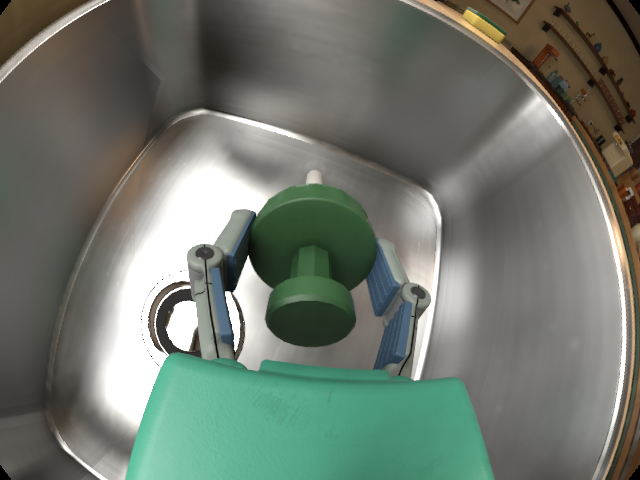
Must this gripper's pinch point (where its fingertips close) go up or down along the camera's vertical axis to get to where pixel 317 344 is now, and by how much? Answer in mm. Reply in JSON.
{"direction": "down", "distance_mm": 40}

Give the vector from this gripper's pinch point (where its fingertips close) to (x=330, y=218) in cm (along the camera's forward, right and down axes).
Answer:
(-1.9, 0.9, -1.5)

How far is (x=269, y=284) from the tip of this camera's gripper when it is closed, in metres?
0.033

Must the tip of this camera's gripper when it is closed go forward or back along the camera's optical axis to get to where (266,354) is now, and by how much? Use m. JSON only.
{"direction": "forward", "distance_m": 0.036}

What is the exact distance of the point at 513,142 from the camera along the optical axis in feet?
0.480

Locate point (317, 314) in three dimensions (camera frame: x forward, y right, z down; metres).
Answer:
(0.082, -0.001, 0.027)

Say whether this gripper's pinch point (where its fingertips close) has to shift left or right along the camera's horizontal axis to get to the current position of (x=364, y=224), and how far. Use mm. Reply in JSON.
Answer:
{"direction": "right", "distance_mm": 25}

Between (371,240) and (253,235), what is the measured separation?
0.059 m

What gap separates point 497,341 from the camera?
0.120m

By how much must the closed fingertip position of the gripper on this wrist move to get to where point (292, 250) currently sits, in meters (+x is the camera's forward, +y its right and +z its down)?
(-0.008, -0.010, 0.000)

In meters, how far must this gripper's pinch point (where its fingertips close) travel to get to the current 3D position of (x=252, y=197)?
0.108

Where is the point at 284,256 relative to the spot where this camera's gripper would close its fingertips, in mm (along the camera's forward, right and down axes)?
(-6, -14, 3)

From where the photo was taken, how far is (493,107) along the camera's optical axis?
14.3 centimetres

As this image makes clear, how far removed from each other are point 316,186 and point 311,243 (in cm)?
2.8

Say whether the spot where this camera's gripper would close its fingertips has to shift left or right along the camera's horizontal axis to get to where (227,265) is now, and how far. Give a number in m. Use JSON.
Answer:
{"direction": "left", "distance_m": 0.034}

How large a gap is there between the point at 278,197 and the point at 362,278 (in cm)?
6.4

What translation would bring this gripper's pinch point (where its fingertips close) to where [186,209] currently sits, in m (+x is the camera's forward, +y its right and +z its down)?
(0.062, -0.117, -0.033)

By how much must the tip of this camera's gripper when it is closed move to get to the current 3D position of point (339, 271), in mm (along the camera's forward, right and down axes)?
(0, 15, 12)

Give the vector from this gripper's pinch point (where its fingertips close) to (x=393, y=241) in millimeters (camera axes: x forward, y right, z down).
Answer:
(95, 75, -4)

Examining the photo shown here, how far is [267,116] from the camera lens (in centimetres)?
23.0
